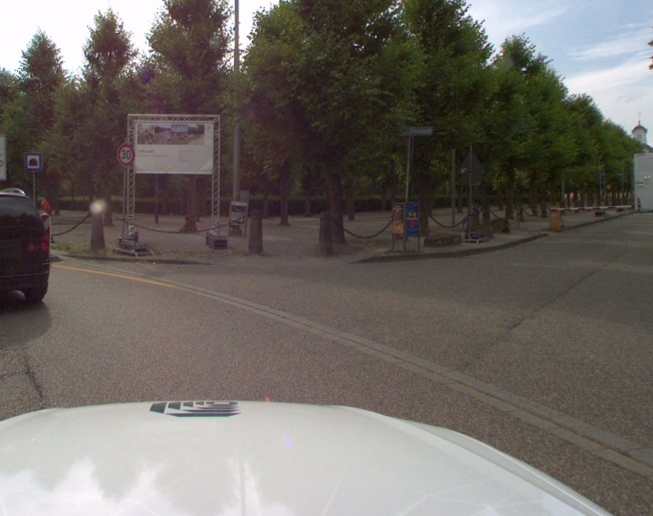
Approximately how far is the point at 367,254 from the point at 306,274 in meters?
4.20

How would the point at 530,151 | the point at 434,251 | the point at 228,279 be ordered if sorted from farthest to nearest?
the point at 530,151 > the point at 434,251 > the point at 228,279

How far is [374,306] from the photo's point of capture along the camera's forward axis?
26.1ft

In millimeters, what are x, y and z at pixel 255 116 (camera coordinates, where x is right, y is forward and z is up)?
(-2090, 15296, 4026)

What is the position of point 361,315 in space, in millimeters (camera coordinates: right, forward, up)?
(355, 7251, -701)

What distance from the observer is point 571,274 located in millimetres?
11848

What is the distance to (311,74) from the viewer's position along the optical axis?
1401 centimetres

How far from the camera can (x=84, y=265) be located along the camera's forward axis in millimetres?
11751

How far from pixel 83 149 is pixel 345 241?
14.5 meters

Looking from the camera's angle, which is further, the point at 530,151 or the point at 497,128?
the point at 530,151

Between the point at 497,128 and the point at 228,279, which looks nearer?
the point at 228,279

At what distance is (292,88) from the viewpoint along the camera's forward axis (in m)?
13.9

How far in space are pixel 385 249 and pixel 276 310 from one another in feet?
30.0

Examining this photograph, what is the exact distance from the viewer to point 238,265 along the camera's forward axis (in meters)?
12.4

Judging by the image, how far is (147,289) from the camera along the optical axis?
874cm

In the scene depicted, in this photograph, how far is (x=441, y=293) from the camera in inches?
363

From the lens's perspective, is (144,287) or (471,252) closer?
(144,287)

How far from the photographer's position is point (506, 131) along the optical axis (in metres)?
27.7

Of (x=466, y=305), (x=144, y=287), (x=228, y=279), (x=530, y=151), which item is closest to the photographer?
(x=466, y=305)

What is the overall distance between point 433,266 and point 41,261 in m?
8.73

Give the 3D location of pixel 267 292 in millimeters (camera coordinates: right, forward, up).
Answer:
(-1016, 8781, -546)

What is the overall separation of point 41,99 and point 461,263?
1001 inches

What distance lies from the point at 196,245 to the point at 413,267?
21.1 feet
